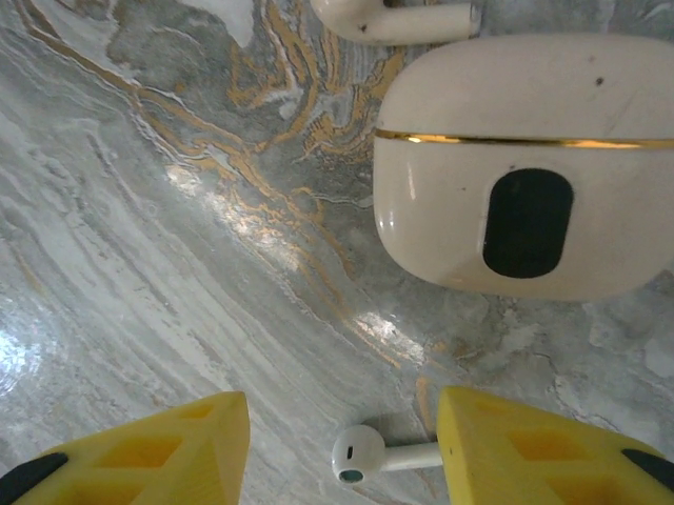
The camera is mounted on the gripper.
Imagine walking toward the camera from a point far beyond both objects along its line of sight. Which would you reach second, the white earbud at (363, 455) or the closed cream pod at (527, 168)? the closed cream pod
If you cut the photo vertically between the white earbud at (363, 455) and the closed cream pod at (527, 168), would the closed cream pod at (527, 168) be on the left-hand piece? no
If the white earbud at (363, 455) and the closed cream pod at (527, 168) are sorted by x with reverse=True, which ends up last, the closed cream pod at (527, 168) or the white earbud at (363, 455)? the white earbud
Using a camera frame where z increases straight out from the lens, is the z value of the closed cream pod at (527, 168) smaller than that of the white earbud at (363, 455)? yes
